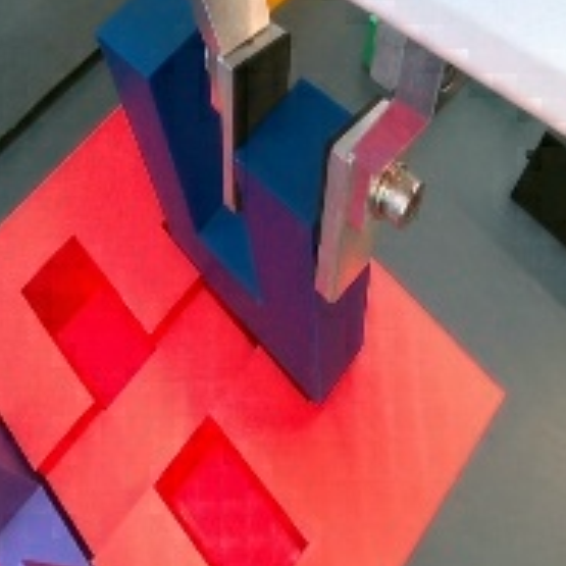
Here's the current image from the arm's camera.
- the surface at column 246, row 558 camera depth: 23 centimetres
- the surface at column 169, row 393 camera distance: 23 centimetres
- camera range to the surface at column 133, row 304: 23 centimetres
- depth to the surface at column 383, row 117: 12 centimetres
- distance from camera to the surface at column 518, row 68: 7 centimetres
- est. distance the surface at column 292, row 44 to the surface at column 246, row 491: 25 centimetres
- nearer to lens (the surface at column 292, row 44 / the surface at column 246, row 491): The surface at column 246, row 491
